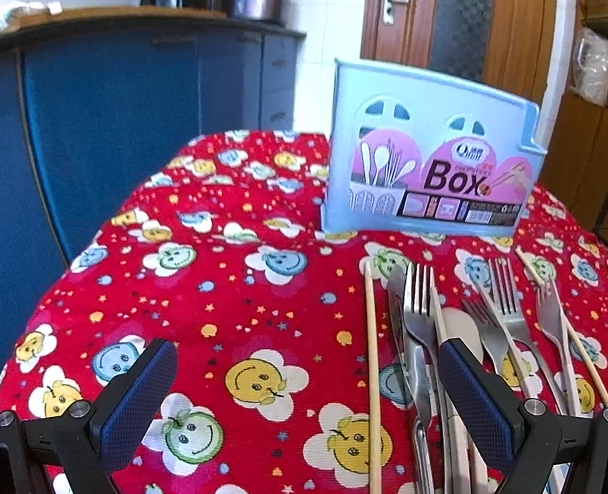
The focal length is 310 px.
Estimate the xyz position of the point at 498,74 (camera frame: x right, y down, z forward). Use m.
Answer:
(0.856, -0.770, 1.037)

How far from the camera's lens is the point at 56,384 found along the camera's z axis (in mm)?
115

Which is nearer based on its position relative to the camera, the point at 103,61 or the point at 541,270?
the point at 541,270

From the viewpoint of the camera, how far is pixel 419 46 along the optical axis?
3.593 feet

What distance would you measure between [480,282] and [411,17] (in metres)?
1.345

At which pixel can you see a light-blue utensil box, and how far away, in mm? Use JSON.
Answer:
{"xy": [428, 167], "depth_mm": 212}

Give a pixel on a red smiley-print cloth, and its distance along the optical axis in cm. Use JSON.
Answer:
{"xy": [215, 309], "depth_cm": 17.4}

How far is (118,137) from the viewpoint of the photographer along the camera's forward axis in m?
0.499

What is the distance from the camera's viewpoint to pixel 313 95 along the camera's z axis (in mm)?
1370

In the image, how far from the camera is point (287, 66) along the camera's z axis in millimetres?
1194

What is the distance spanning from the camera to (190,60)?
61.7 cm

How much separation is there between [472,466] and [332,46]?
1.500 meters

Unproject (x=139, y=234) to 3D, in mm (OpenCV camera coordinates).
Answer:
(-135, -10, 234)

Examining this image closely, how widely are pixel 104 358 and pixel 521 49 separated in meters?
1.616

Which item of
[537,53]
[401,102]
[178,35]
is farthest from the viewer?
[537,53]

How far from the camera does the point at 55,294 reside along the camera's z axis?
16.8cm

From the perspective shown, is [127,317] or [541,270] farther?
[541,270]

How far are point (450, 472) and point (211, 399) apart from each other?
0.114 meters

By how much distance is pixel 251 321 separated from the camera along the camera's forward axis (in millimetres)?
171

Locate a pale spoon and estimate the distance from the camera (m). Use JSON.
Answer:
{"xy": [461, 329], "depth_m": 0.162}
